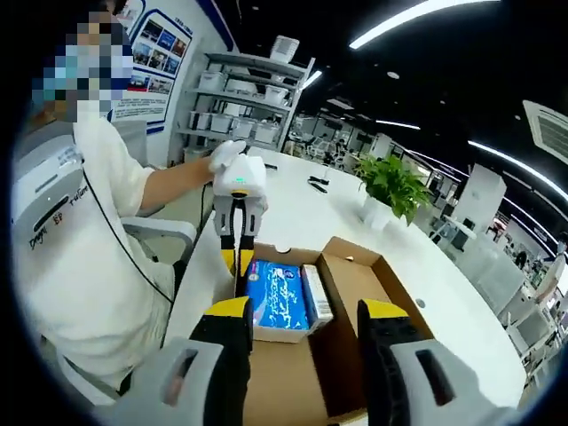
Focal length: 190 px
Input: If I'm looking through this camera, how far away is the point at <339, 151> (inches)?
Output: 219.5
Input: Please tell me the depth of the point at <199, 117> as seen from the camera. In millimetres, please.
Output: 2008
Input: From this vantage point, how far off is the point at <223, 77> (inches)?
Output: 72.4
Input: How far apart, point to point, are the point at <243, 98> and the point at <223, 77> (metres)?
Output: 0.548
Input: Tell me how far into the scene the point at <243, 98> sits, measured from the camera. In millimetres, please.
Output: 1864
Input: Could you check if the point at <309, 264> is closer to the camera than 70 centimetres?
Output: Yes
